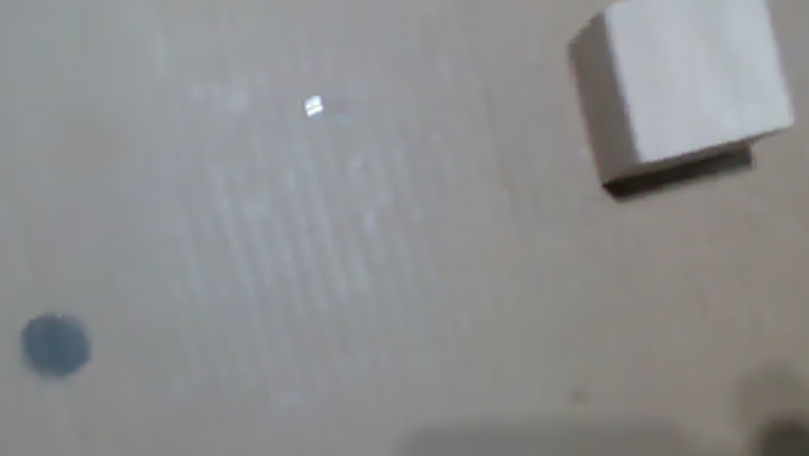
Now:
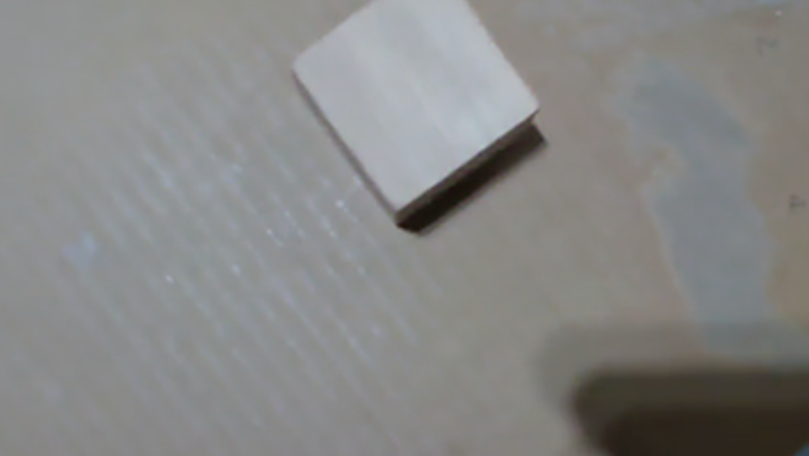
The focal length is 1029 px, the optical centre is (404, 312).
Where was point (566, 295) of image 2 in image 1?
[719, 299]
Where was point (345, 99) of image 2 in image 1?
[638, 54]
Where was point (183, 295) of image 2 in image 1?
[398, 172]
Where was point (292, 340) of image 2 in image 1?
[475, 248]
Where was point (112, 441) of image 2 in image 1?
[289, 273]
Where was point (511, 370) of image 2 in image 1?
[650, 345]
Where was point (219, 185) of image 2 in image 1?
[465, 92]
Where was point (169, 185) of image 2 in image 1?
[422, 75]
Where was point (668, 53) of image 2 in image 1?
out of view
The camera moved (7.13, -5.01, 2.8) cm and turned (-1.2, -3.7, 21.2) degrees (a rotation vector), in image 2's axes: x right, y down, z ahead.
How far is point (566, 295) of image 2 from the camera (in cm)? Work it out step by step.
Match in image 1: (719, 299)
Lens distortion: small
With the camera's turn undone = (719, 299) rotated by (1.2, 3.7, -21.2) degrees = (761, 149)
Parallax in x = 761 - 566 = 195 px
Pixels from centre = 761 - 404 = 357 px
Depth = (focal length × move right - pixels from centre × move ahead) / parallax = (1029 × 7.13 - 357 × 2.8) / 195 = (7336.77 - 999.6) / 195 = 6337.17 / 195 = 32.5 cm
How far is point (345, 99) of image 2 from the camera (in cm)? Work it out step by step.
Match in image 1: (638, 54)
Lens distortion: small
With the camera's turn undone = (638, 54) rotated by (1.2, 3.7, -21.2) degrees = (593, -53)
Parallax in x = 593 - 345 = 248 px
Pixels from centre = 593 - 404 = 189 px
Depth = (focal length × move right - pixels from centre × move ahead) / parallax = (1029 × 7.13 - 189 × 2.8) / 248 = (7336.77 - 529.2) / 248 = 6807.57 / 248 = 27.4 cm
